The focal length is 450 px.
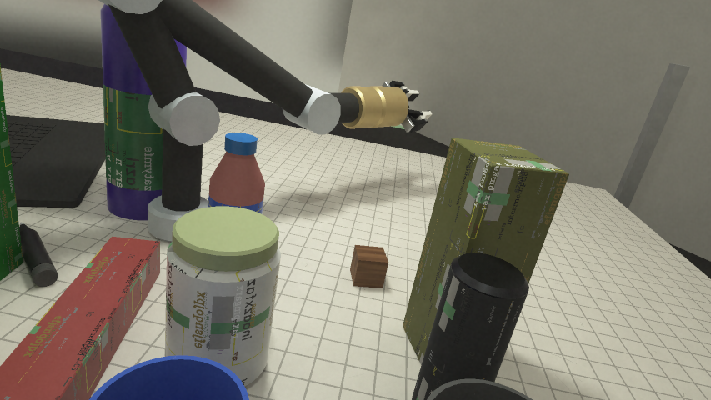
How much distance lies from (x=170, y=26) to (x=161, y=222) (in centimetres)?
20.9

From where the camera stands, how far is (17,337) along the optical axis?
13.92 inches

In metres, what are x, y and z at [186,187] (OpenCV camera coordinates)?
(-0.190, -0.014, 0.508)

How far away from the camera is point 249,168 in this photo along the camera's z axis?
0.430 metres

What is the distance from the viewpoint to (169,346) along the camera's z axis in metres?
0.326

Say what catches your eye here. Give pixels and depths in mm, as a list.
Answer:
- block [368, 267]: 493 mm
- marker [37, 257]: 419 mm
- jar [222, 287]: 294 mm
- can [472, 322]: 292 mm

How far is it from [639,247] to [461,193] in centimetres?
57.2

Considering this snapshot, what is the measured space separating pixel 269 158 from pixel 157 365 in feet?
2.067

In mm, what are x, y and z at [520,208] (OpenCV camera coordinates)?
(123, 7, 335)

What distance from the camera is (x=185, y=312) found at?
0.304 metres

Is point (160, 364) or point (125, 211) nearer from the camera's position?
point (160, 364)

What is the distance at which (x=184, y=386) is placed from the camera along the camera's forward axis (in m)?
0.251

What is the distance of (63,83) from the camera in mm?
1089

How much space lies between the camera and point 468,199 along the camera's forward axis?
0.342 meters

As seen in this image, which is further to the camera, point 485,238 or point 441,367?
point 485,238

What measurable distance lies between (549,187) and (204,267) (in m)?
0.251

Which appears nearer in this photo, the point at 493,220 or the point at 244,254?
the point at 244,254

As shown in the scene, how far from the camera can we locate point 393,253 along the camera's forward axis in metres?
0.586
